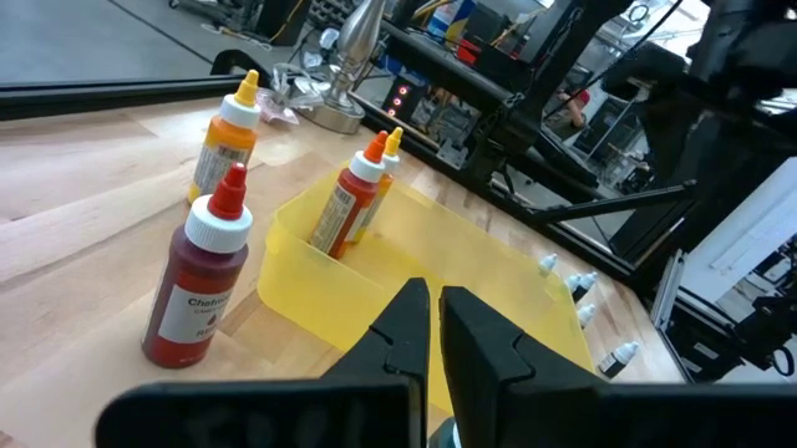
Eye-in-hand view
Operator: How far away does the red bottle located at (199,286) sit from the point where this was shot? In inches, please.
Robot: The depth is 8 inches.
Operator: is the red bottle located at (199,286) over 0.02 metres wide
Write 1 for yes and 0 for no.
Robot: 1
